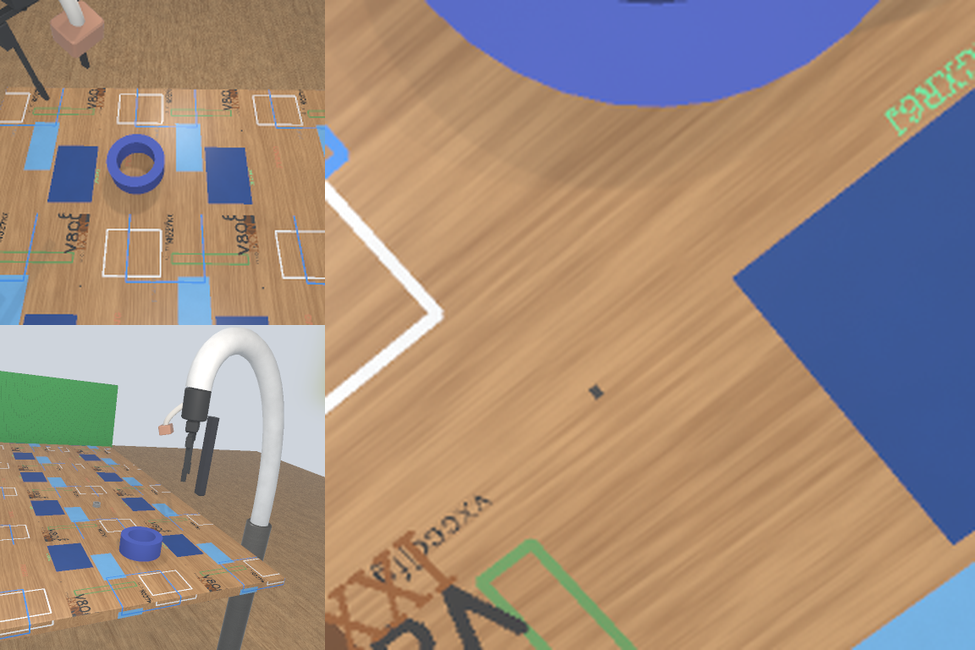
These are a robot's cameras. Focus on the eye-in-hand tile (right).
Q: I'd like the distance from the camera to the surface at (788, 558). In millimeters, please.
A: Roughly 356 mm.
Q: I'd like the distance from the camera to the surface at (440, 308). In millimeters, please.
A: Roughly 345 mm.
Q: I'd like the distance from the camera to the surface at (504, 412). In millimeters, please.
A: Roughly 351 mm.
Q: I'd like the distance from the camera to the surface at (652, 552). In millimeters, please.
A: Roughly 358 mm.
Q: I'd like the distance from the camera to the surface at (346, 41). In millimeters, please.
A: Roughly 329 mm.
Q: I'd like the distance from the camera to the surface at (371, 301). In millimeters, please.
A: Roughly 346 mm.
